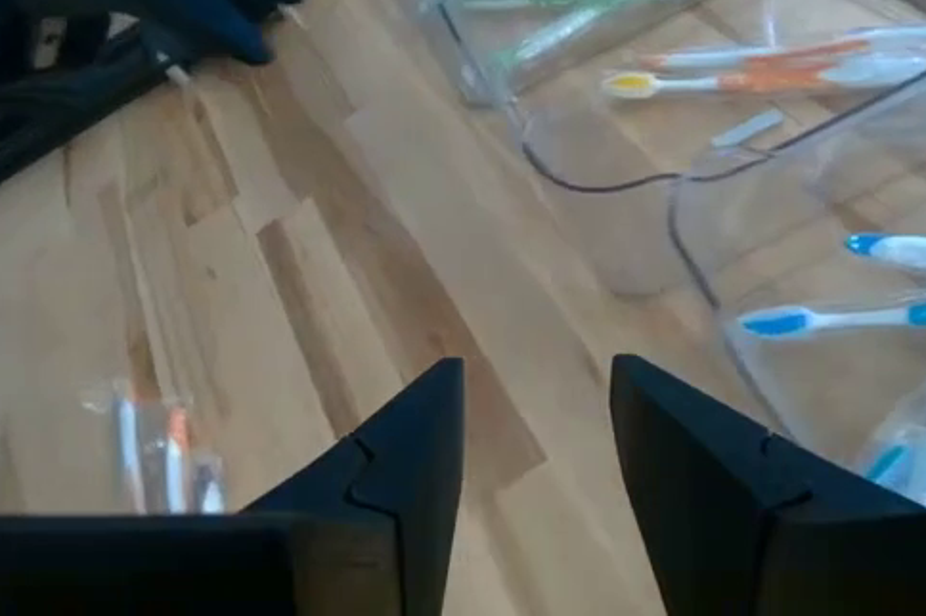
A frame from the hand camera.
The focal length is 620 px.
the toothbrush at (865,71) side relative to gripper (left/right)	right
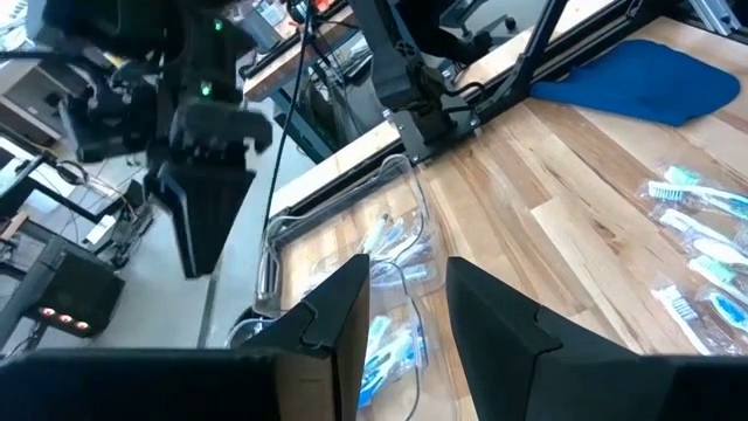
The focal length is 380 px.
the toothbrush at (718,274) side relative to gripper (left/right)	right
